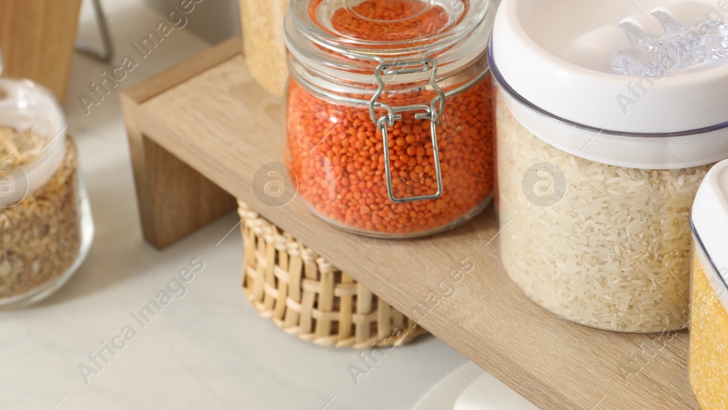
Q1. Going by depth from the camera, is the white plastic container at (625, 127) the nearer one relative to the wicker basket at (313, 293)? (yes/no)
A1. Yes.

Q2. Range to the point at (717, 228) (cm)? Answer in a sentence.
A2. In this image, the depth of the point at (717, 228) is roughly 60.3 cm.

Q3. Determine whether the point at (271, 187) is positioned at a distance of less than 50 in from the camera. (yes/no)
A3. Yes.

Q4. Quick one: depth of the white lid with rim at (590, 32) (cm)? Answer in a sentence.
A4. The camera is separated from the white lid with rim at (590, 32) by 66.7 cm.

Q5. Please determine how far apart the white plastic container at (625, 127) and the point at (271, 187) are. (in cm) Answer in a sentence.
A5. The estimated distance from the point at (271, 187) to the white plastic container at (625, 127) is 22.3 cm.

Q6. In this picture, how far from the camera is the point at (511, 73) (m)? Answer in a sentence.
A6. In camera coordinates, the point at (511, 73) has a depth of 0.661 m.

